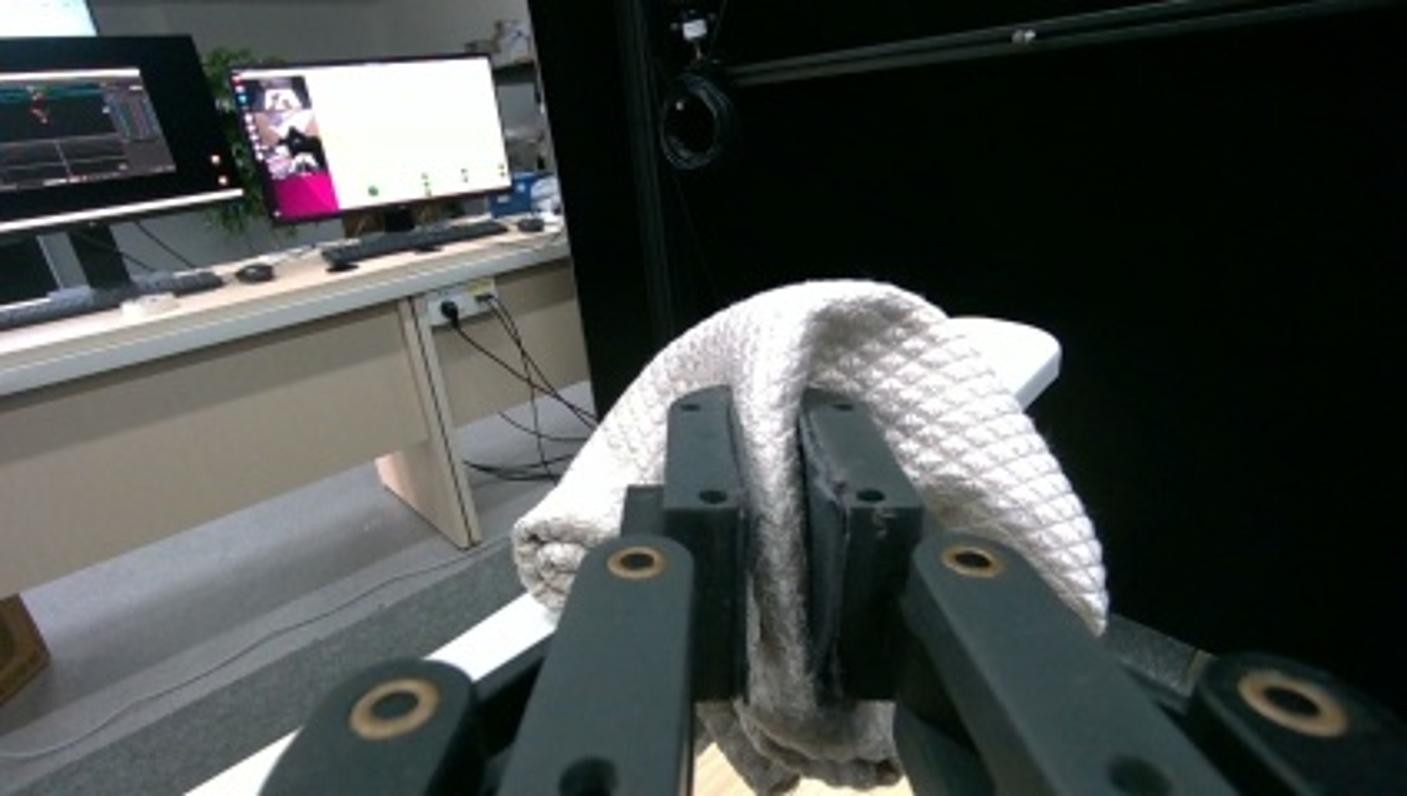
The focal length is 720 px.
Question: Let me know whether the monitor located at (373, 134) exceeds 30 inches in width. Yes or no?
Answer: no

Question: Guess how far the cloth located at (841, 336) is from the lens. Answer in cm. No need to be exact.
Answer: 11 centimetres

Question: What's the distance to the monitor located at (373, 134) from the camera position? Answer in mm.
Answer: 1767 millimetres

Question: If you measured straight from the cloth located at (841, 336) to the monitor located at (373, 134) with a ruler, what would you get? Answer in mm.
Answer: 1963 millimetres

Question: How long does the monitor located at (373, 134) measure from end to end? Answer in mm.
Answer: 583 millimetres

